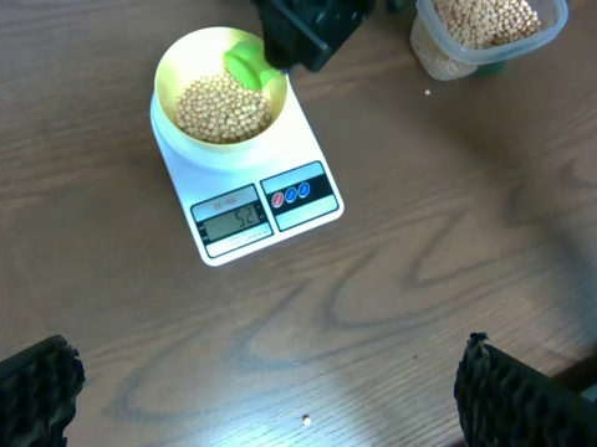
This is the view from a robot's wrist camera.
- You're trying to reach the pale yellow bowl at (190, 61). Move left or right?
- left
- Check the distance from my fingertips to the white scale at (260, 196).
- 0.312 m
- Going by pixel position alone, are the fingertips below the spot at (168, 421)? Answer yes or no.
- no
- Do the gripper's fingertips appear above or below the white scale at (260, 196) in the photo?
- below
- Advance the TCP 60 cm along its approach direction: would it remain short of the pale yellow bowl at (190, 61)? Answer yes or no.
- no
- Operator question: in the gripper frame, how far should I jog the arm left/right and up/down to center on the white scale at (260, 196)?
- left: 0.013 m and down: 0.080 m
